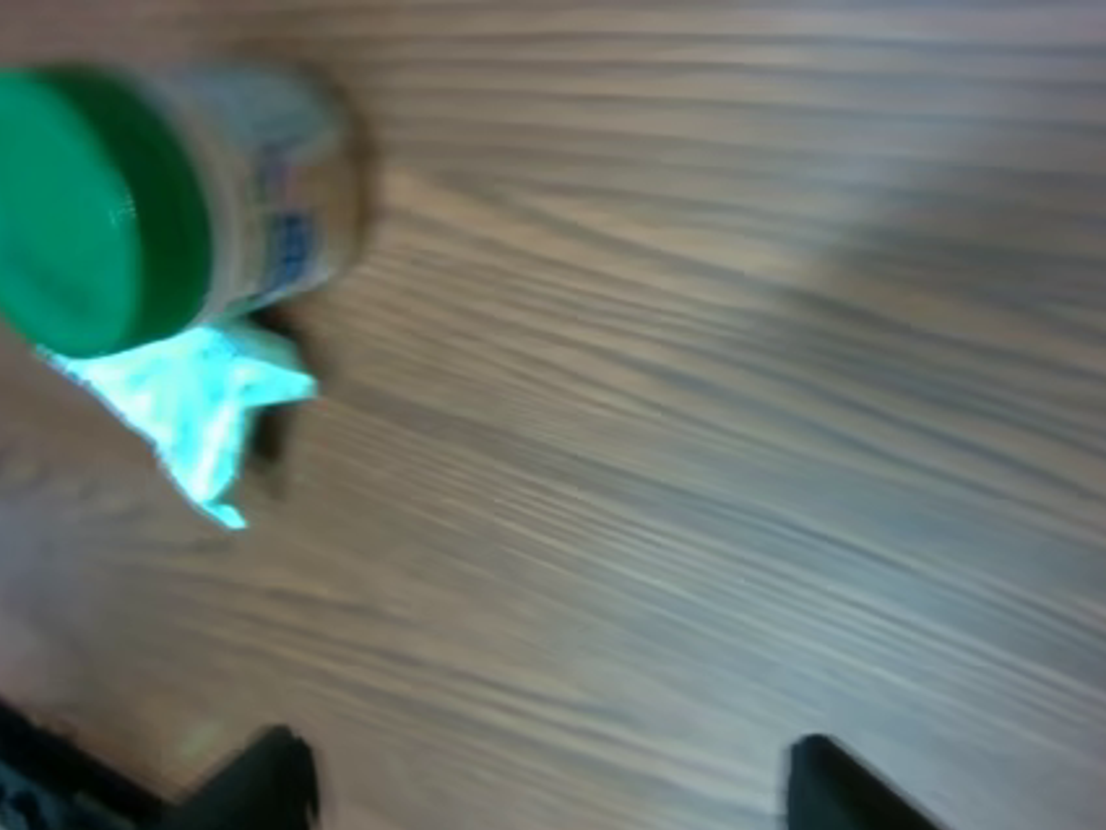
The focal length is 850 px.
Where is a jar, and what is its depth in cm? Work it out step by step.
Location: (147, 191)
Opposite edges: (148, 71), (148, 342)
Size in pixels = 342 - 71 = 271 px
Physical size ≈ 6.3 cm
Depth = focal length * physical size / size in pixels = 850 * 6.3 / 271 = 19.8 cm
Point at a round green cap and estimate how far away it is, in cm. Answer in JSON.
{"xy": [66, 178], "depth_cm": 18.4}
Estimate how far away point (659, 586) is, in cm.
25.9
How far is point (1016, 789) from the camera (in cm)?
23.2
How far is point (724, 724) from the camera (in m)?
0.269
